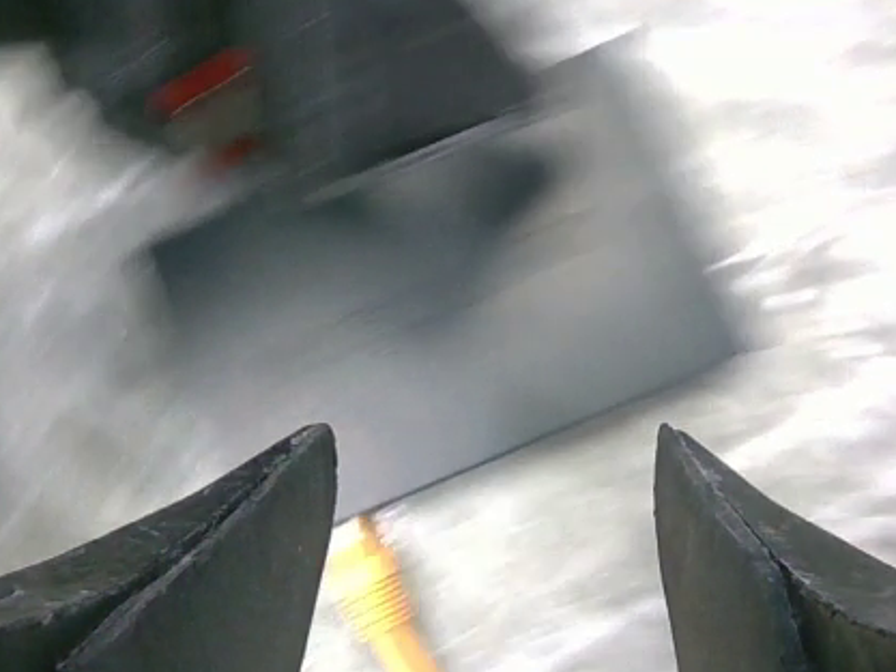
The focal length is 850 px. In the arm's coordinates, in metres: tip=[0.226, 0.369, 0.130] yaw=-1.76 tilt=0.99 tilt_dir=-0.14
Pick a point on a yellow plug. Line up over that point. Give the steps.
Yellow plug: pixel (366, 587)
Where the gripper would land: (536, 446)
Offset right in the picture ≈ -0.053 m
Offset up in the picture ≈ -0.043 m
Picture right, in the arm's axes = (cos(yaw), sin(yaw)) = (cos(-1.76), sin(-1.76)) = (-0.188, -0.982)
Picture up, in the arm's axes = (-sin(yaw), cos(yaw)) = (0.982, -0.188)
Move = offset right × picture right + offset up × picture up = -0.053 × (-0.188, -0.982) + (-0.043) × (0.982, -0.188) = (-0.032, 0.060) m
Target = tip + move = (0.226, 0.369) + (-0.032, 0.060) = (0.194, 0.429) m
Distance to move = √((-0.032)² + 0.060²) = 0.068 m
Lined up already (within 0.02 m)? 0.068 ≥ 0.02, so no
